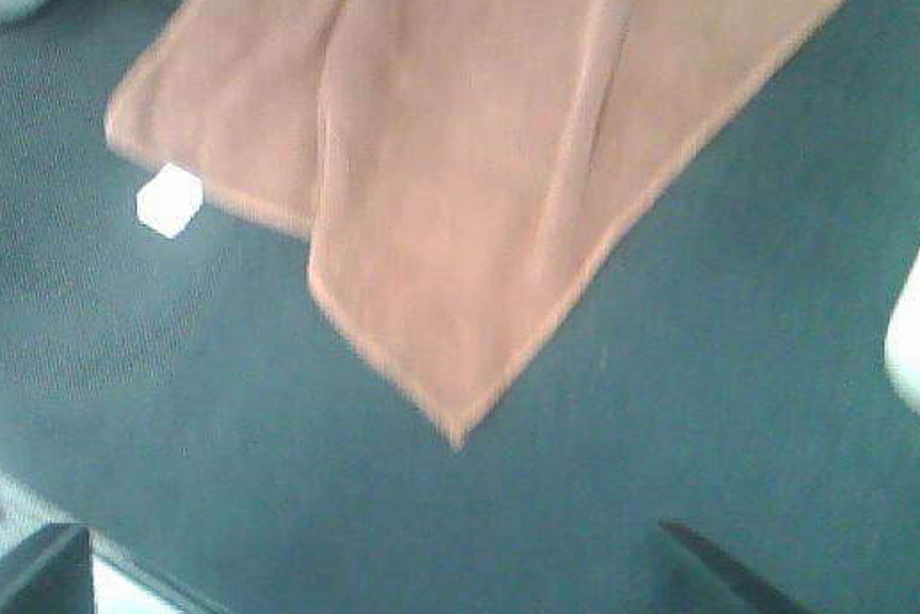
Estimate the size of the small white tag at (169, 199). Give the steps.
Real size ≈ 3.8 cm
Edges: (149, 227), (189, 173)
Apparent size = √((189 - 149)² + (227 - 173)²) = 67 px
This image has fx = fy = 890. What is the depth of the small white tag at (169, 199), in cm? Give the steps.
Depth = focal length × real size / apparent size = 890 × 3.8 / 67 = 50.5 cm
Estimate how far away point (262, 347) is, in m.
0.468
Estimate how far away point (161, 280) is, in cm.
48.8
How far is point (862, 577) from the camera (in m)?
0.389
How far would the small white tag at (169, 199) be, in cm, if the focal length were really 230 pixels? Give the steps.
Depth = focal length × real size / apparent size = 230 × 3.8 / 67 = 13.0 cm
